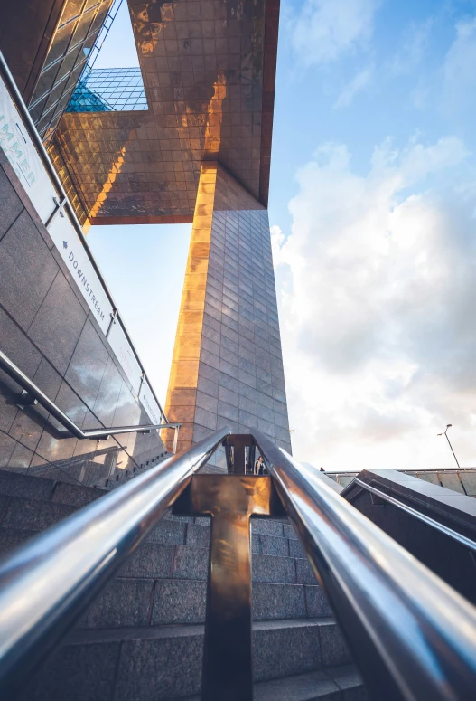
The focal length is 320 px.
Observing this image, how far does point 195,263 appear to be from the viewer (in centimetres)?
1080

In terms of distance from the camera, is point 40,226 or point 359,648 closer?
point 359,648

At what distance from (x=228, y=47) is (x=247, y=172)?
4779 millimetres

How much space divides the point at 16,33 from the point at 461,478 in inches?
584

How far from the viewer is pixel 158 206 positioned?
19.2 m

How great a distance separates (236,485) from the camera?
102 centimetres

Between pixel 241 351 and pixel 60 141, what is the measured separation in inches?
584

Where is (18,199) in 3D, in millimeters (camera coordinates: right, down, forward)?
(-2246, -1543, 3236)

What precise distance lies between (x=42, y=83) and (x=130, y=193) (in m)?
10.5

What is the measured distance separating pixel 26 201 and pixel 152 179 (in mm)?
16314

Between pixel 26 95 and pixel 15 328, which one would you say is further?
pixel 26 95

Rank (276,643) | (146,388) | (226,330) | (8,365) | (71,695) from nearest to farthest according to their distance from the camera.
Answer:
(71,695) < (276,643) < (8,365) < (146,388) < (226,330)

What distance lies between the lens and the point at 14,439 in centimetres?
311

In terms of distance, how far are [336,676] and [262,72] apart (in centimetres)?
1725

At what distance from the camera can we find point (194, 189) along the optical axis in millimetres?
18078

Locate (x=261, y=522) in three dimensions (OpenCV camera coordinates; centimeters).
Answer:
(24, 178, 328)

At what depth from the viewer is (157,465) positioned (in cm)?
104

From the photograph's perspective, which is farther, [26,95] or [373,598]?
[26,95]

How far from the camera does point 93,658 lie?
1240mm

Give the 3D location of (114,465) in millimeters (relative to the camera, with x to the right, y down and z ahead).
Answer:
(-1922, 1782, 4914)

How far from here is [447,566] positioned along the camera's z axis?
2.32m

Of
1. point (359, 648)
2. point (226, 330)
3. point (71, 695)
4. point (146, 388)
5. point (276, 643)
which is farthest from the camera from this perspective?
point (226, 330)

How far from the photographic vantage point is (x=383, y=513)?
3.22 metres
